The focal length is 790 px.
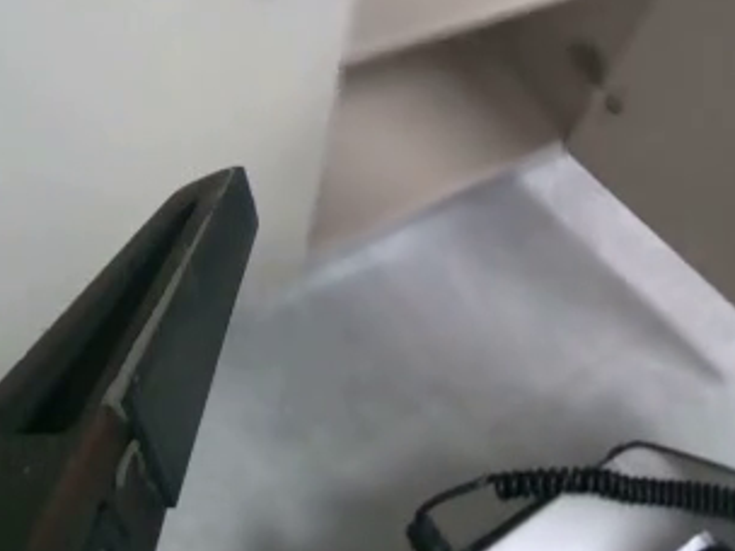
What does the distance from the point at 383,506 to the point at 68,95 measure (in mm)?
528

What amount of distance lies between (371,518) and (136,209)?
0.407 meters

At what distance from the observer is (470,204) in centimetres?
101.3

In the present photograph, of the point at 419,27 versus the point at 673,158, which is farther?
the point at 673,158

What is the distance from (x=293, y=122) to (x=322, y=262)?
34.6 centimetres

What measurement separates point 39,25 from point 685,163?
658 millimetres

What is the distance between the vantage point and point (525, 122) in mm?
960

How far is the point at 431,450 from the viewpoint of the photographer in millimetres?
863

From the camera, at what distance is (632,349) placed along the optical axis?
968 millimetres

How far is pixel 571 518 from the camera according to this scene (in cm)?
61.5

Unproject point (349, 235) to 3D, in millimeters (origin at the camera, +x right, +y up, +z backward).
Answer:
(-16, 43, -847)

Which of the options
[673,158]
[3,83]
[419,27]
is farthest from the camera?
[673,158]

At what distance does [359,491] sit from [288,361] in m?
0.157

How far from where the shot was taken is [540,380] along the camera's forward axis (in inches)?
36.41

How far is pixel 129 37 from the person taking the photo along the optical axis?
1.471ft

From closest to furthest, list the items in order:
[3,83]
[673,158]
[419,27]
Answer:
[3,83]
[419,27]
[673,158]

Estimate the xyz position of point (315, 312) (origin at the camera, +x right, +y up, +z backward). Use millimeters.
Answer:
(-54, -41, -908)

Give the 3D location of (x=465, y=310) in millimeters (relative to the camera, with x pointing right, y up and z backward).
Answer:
(120, -41, -944)

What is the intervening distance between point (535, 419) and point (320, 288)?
0.289 m

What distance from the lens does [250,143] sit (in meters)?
0.601

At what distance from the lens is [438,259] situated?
3.180 ft

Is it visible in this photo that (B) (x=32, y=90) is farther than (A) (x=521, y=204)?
No

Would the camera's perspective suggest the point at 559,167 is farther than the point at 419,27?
Yes
